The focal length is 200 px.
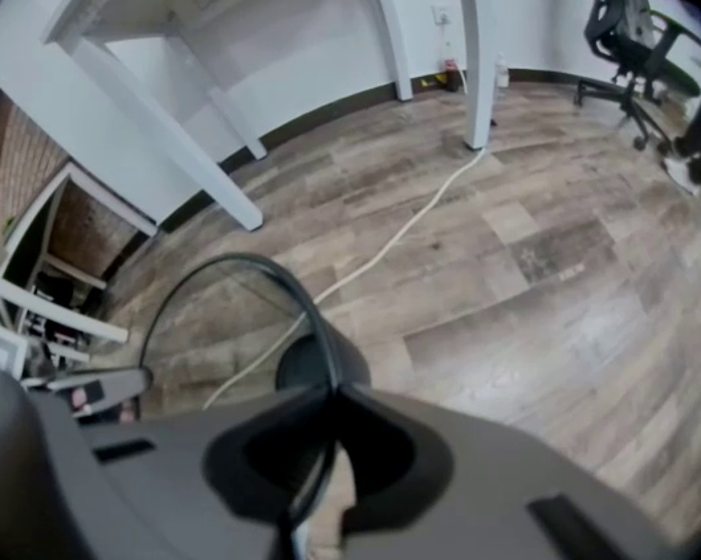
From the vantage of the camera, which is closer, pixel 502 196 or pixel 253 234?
pixel 502 196

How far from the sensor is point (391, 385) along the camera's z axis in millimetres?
315

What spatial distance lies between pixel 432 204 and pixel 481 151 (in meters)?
0.287

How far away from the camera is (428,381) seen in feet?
0.992

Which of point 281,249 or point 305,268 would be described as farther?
point 281,249

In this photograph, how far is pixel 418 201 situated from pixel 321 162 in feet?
1.329

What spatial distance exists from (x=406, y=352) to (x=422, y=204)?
1.130ft

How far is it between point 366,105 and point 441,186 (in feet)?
2.203

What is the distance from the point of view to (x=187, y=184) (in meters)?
0.681

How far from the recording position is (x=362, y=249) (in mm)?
449

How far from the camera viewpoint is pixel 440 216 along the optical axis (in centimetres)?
43.3

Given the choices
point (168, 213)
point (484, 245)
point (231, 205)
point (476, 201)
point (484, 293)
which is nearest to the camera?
point (484, 293)

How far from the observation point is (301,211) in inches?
22.29

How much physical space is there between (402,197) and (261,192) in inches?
20.65

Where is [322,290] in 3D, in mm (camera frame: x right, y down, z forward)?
(-61, 23, 430)

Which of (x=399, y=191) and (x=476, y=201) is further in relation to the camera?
(x=399, y=191)

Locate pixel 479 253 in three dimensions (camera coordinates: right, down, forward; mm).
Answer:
(263, -55, 372)

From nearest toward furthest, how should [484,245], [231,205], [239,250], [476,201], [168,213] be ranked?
1. [484,245]
2. [476,201]
3. [231,205]
4. [239,250]
5. [168,213]

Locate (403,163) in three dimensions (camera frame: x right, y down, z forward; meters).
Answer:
(0.161, -0.346, 0.541)

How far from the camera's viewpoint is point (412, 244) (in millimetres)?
421

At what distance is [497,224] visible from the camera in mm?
386

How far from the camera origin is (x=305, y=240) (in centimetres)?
50.9

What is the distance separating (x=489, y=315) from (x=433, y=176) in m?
0.382
